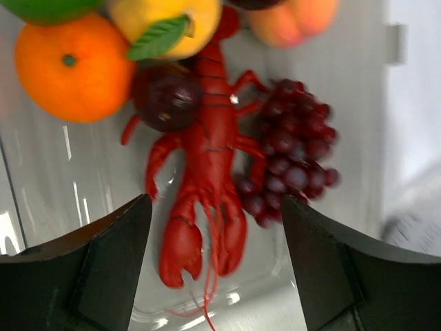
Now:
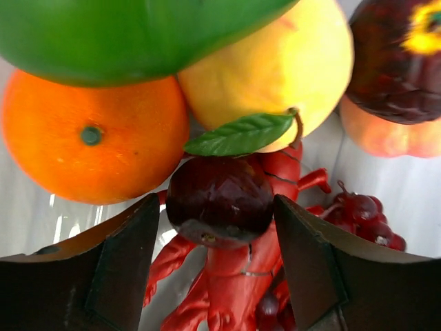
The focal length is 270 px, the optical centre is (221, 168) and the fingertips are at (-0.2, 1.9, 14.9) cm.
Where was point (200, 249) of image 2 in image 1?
[178, 153]
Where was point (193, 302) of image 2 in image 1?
[185, 188]
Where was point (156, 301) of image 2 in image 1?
[161, 201]
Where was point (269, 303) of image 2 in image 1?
[246, 184]
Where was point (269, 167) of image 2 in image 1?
[199, 71]
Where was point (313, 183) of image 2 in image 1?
[246, 82]
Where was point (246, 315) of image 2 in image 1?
[222, 183]
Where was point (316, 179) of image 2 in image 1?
[247, 78]
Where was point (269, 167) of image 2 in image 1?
[200, 71]
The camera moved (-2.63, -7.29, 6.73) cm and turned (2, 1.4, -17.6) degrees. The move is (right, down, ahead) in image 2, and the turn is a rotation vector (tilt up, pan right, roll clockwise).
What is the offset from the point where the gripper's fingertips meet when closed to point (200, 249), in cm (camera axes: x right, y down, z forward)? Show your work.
Same point in image 1: (178, 153)
Lens distortion: small
Without the rotation = (178, 153) rotated by (-2, -1.4, 17.6) degrees = (177, 149)
Shift in y = 149 − 249 = -100 px
Pixels from centre = 149 − 168 = -19 px
Depth = (focal length × move down − pixels from centre × move ahead) / shift = (270 × (-7.29) − (-19) × 6.73) / (-100) = (-1968.3 − (-127.87)) / (-100) = -1840.43 / (-100) = 18.4 cm
Right of the camera = (x − centre x) × depth / focal length = (200 − 221) × 18.4 / 270 = -1.4 cm
Down from the camera = (y − centre y) × depth / focal length = (249 − 168) × 18.4 / 270 = 5.5 cm
From the fingertips = (right, down, depth) − fingertips = (-1.4, 5.5, 18.4) − (-0.2, 1.9, 14.9) = (-1.2, 3.6, 3.5) cm
Is that point where the fingertips would close? no
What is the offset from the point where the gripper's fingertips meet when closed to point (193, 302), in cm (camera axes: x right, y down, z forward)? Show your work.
Same point in image 1: (185, 188)
Lens distortion: small
Without the rotation = (185, 188) rotated by (-2, -1.4, 17.6) degrees = (172, 185)
Shift in y = 185 − 302 = -117 px
Pixels from centre = 185 − 168 = 17 px
Depth = (focal length × move down − pixels from centre × move ahead) / shift = (270 × (-7.29) − 17 × 6.73) / (-117) = (-1968.3 − 114.41) / (-117) = -2082.71 / (-117) = 17.8 cm
Right of the camera ≈ -1.8 cm
Down from the camera ≈ 9.0 cm
From the fingertips = (right, down, depth) − fingertips = (-1.8, 9.0, 17.8) − (-0.2, 1.9, 14.9) = (-1.6, 7.1, 2.9) cm
Is that point where the fingertips would close? no
